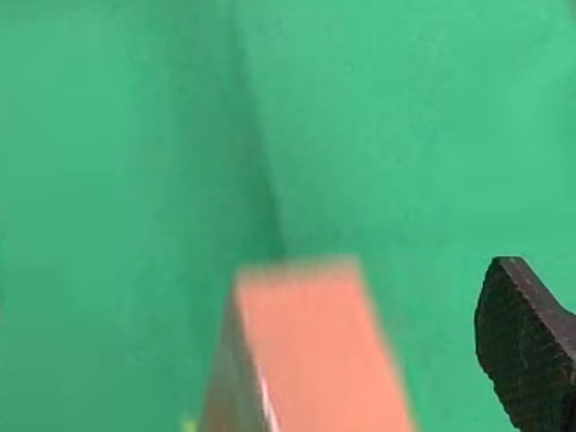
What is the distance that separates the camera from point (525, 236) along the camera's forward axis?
0.582m

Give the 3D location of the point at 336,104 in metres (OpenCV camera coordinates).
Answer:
(0.037, -0.090, 0.633)

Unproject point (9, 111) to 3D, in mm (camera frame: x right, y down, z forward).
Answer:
(-216, -81, 574)

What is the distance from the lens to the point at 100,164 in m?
0.568

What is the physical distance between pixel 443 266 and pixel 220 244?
6.26 inches

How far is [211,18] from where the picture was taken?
657 millimetres

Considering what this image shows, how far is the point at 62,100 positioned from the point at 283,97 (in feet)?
0.582

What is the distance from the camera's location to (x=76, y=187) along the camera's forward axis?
0.551 meters

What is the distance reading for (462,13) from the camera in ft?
2.327

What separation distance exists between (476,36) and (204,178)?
28.8 centimetres

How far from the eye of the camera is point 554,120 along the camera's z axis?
66.2 centimetres

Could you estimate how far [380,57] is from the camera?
667 millimetres

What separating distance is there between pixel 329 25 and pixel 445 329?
0.958 feet

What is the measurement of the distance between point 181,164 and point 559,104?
0.321m

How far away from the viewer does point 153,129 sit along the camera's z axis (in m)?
0.592

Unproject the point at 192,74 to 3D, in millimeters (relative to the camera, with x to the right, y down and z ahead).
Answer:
(-80, -115, 624)

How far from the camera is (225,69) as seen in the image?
633mm

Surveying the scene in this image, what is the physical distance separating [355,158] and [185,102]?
0.141m
